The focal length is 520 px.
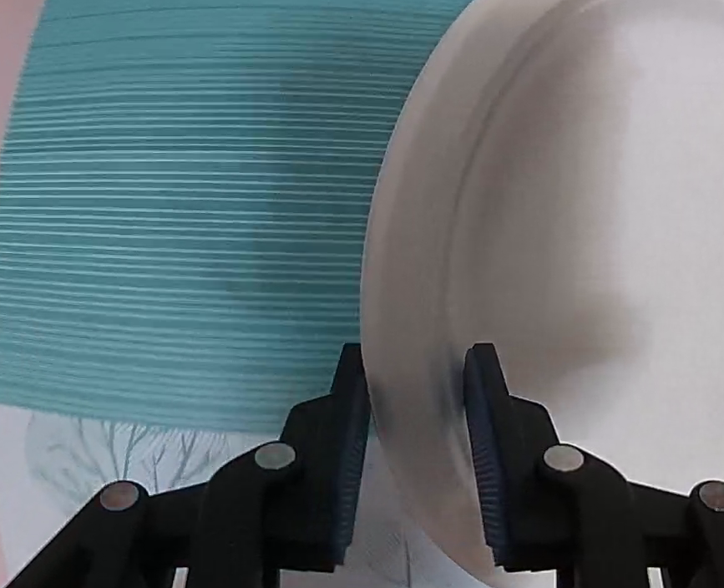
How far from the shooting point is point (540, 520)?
6.7cm

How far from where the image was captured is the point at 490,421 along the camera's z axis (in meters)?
0.088

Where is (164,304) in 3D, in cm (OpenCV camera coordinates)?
(-8.3, 0.6, 20.6)

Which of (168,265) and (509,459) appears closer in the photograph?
(509,459)

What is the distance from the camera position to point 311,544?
0.223ft

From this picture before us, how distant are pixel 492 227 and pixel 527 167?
0.018 m

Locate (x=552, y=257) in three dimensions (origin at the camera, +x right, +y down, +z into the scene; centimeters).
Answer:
(4.9, -0.9, 12.6)

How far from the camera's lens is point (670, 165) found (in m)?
0.125

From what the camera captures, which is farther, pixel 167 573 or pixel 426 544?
pixel 426 544

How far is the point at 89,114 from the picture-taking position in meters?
0.209

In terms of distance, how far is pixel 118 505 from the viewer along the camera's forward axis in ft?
0.228

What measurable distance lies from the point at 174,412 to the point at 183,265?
62 mm

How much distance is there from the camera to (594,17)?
11.0 centimetres

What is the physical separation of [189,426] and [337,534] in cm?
14.9

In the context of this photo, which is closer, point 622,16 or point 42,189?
point 622,16

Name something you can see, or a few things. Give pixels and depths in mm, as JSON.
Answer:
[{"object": "large white plate", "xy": [648, 200], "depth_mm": 126}, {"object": "teal striped placemat", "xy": [196, 184], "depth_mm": 211}]

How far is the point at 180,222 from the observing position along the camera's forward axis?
209 millimetres

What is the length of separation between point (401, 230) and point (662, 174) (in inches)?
3.17
